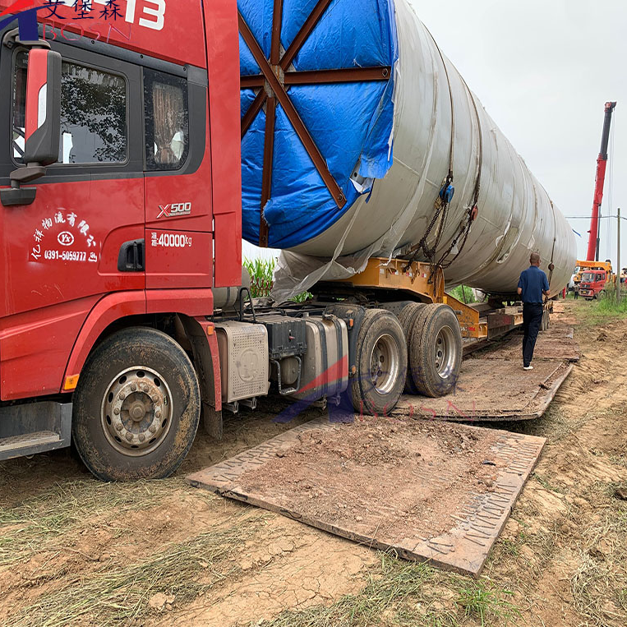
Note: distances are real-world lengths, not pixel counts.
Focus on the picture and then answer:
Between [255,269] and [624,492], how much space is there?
850cm

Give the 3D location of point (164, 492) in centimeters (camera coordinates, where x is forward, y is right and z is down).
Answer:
(373, -99, 119)

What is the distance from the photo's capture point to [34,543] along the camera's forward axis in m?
3.02

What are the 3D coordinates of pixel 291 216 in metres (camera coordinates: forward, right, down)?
(5.58, -0.22, -0.96)

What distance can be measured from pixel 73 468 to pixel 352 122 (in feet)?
12.5

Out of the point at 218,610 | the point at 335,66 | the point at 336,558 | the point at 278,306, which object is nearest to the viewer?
the point at 218,610

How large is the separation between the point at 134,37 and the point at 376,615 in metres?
3.73

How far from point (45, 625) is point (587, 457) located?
453 cm

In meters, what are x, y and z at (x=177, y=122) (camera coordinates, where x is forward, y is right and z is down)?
(4.02, -0.98, -1.37)

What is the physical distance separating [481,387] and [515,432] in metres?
1.54

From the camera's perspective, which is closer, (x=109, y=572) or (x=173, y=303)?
(x=109, y=572)

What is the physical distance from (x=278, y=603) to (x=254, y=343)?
238 cm

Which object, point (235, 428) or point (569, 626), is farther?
point (235, 428)

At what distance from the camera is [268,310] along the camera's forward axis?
5976mm

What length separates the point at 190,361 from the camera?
416cm

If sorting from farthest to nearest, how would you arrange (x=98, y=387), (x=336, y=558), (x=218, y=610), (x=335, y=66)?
(x=335, y=66) > (x=98, y=387) > (x=336, y=558) > (x=218, y=610)

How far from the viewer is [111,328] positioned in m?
3.91

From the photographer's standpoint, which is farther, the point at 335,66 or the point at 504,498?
the point at 335,66

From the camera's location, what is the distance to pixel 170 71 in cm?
396

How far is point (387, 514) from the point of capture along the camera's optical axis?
3536 mm

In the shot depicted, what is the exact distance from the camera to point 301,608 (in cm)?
259

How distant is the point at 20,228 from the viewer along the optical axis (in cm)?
328

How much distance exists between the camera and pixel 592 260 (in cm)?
3926
